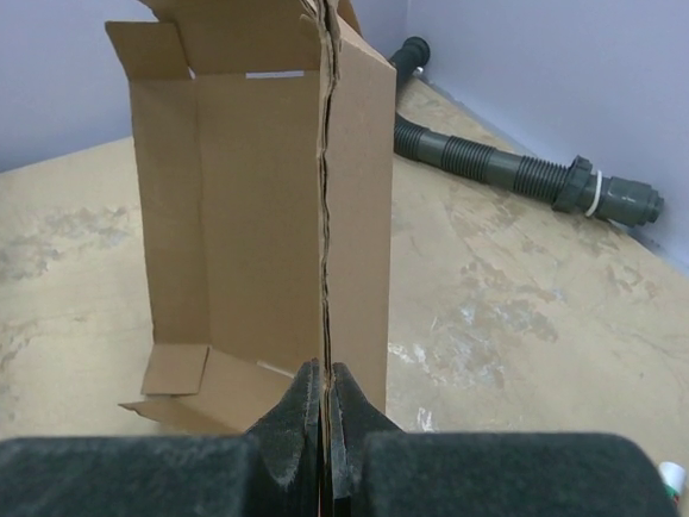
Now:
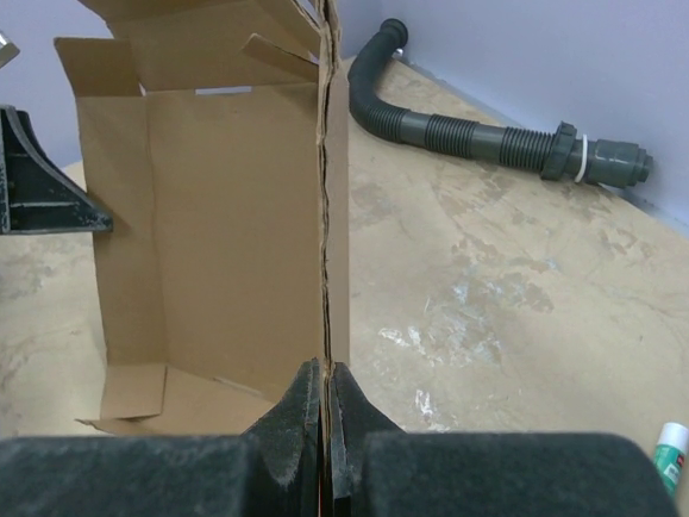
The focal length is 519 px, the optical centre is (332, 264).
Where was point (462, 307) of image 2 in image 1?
[468, 329]
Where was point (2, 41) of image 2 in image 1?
moved
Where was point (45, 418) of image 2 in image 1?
[44, 403]
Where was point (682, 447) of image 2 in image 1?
[677, 487]
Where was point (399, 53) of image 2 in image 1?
[419, 71]
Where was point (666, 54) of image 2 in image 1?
[687, 101]
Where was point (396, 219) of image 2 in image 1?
[408, 236]
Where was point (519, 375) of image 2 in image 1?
[521, 402]
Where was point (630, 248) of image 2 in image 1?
[635, 286]
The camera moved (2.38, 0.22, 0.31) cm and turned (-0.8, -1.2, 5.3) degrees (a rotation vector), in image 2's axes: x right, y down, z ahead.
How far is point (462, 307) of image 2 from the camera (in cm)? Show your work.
Match in image 1: (468, 329)
Lens distortion: small
With the camera's turn undone = (468, 329) rotated by (0.8, 1.2, -5.3) degrees = (485, 309)
Shift in x = 485 - 462 = 23 px
Pixels from centre = 485 - 332 = 153 px
Depth = (focal length * move right - pixels from centre * move ahead) / shift = (519 * 2.38 - 153 * 0.31) / 23 = (1235.22 - 47.43) / 23 = 1187.79 / 23 = 51.6 cm
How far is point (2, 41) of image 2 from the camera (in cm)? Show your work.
Match in image 1: it moved, so can't triangulate
Depth by eye ≈ 38.8 cm
